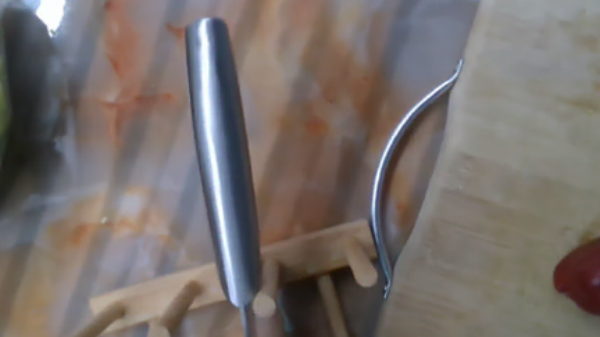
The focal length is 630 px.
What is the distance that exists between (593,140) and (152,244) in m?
0.240

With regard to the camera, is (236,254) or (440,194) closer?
(236,254)

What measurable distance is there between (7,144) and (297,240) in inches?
6.76

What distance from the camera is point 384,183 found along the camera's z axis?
348 mm

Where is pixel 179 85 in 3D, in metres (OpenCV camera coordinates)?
(-0.067, -0.046, 0.347)

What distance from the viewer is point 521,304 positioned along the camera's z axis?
1.090 ft

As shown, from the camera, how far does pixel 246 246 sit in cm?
25.2

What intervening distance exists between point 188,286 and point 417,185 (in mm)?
135

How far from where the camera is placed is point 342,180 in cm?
34.8

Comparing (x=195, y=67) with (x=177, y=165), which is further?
(x=177, y=165)

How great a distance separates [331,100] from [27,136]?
6.75 inches

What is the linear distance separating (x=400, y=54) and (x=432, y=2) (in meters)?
0.032

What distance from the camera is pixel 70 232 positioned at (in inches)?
13.67

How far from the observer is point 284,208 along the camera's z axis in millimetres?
348

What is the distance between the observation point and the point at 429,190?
0.336 meters

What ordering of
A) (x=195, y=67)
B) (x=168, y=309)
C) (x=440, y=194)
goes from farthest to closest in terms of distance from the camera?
1. (x=440, y=194)
2. (x=168, y=309)
3. (x=195, y=67)

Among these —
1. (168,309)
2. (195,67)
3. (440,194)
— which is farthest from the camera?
(440,194)

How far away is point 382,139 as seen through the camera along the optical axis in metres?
0.347

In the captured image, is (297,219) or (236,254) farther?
(297,219)

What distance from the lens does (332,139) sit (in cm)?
34.7

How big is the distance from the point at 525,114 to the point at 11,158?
0.279 metres

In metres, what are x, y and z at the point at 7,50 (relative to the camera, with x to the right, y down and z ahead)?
(-0.163, -0.066, 0.346)

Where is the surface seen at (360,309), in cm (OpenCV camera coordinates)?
(3.3, 7.9, 34.8)
